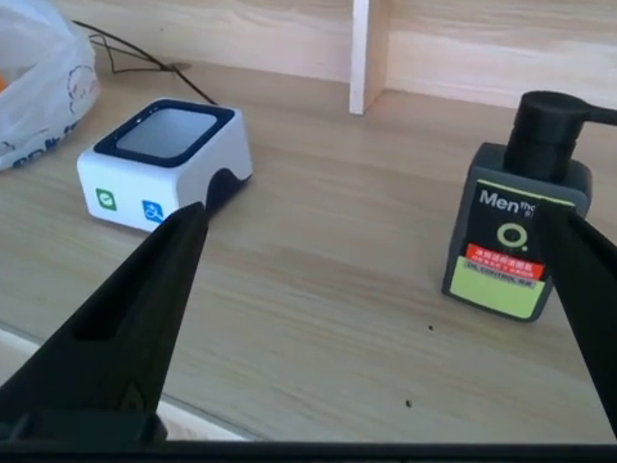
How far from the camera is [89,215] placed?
348 millimetres

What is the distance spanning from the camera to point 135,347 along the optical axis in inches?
3.16

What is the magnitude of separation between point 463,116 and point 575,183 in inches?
12.81

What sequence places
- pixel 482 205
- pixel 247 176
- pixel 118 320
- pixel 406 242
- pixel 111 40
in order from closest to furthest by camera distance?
pixel 118 320
pixel 482 205
pixel 406 242
pixel 247 176
pixel 111 40

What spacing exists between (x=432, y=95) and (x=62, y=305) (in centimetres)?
48.9

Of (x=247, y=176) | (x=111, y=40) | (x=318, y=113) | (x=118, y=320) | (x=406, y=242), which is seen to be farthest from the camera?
(x=111, y=40)

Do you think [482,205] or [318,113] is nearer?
[482,205]

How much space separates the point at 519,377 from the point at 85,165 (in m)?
0.321

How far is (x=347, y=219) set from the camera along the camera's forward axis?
1.113 feet

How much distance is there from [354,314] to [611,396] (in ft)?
0.611

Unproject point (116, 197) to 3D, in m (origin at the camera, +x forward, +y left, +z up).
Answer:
(0.322, 0.140, 0.025)

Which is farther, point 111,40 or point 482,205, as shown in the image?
point 111,40

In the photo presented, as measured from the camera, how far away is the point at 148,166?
1.015 ft

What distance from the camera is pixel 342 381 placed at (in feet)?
0.748

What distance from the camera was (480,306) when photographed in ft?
0.863

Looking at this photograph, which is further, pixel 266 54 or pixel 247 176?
pixel 266 54

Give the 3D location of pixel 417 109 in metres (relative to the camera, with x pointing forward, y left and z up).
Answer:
(0.518, -0.137, 0.152)

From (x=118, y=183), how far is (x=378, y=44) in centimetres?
34.6

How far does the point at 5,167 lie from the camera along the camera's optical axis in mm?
411

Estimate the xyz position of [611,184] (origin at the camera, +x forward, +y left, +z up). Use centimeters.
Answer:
(37.7, -28.9, 4.5)

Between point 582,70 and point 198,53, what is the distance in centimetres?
52.7

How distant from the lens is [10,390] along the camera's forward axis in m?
0.069

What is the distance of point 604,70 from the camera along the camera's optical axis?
0.456 metres
